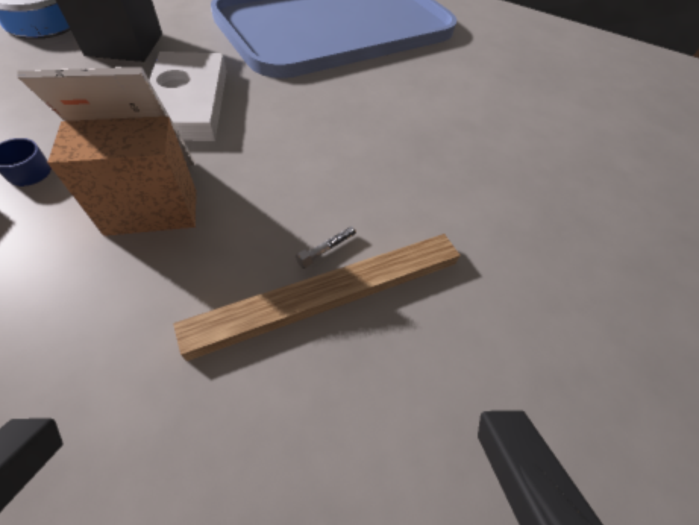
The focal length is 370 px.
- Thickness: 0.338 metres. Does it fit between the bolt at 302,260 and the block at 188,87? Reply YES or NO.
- NO
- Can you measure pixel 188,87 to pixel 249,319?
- 0.274 metres
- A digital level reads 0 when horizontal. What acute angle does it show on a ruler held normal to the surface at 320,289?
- 90°
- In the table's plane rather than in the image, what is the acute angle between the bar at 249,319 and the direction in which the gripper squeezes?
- 23°
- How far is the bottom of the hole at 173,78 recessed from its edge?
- 0.010 metres
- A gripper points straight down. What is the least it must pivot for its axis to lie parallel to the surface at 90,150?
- 90°
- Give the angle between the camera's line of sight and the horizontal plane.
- 54°
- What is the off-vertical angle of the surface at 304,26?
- 90°
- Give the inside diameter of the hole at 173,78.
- 0.034 metres
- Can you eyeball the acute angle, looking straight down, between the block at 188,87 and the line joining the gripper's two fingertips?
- 87°
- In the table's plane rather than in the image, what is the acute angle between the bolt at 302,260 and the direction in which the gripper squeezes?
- 38°
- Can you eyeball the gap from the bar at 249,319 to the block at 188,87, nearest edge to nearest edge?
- 0.193 metres
